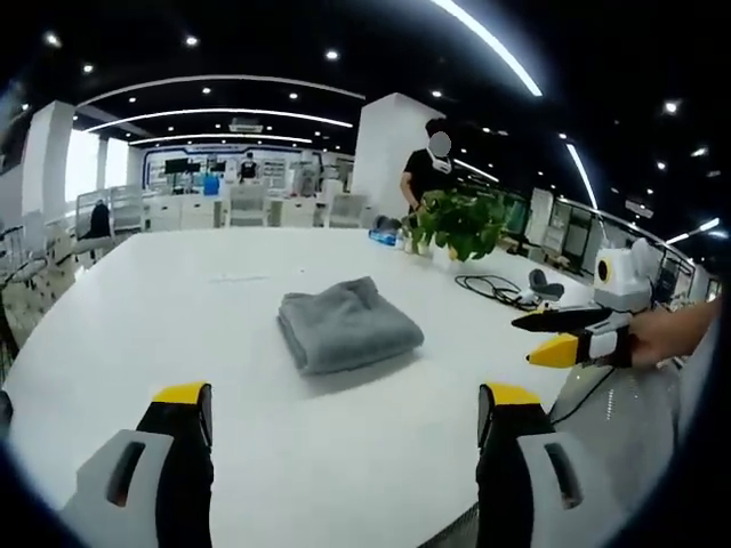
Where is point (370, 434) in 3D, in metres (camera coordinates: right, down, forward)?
(0.015, 0.162, 0.213)

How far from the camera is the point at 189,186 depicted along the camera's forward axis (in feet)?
14.46

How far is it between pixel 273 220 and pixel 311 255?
7.449 ft

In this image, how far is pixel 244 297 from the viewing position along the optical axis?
0.45 meters

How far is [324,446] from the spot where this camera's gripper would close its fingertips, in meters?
0.13

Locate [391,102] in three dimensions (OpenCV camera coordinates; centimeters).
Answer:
(54.6, -276.7, 306.2)

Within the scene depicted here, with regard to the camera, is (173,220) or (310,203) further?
(310,203)

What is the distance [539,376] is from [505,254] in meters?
1.36

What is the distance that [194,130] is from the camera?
14.022ft

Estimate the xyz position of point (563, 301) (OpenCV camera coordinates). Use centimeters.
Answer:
(81.4, 9.6, 68.7)

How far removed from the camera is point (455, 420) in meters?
0.23

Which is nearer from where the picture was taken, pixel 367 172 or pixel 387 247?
pixel 387 247

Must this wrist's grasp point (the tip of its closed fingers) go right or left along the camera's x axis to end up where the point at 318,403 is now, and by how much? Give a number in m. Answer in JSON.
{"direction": "left", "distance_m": 0.041}

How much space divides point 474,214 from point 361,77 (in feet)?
12.14

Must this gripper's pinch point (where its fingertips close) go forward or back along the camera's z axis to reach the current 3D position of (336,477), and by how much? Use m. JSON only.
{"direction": "forward", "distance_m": 0.035}

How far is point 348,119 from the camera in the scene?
15.167 ft

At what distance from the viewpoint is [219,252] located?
67.4cm

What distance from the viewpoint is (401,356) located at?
1.134ft

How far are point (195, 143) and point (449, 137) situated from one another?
6114 millimetres

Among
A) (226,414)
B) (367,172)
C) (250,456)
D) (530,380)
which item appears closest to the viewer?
(250,456)

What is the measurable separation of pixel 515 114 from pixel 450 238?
3915 millimetres

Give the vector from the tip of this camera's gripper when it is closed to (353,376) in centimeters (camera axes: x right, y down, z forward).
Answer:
(-0.1, 7.7, 17.0)

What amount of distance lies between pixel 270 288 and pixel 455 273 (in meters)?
0.61

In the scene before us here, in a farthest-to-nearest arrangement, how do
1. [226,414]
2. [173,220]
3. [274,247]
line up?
[173,220] > [274,247] > [226,414]

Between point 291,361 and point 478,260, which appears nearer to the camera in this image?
point 291,361

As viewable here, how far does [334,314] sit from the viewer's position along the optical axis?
350mm

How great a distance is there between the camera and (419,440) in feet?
0.68
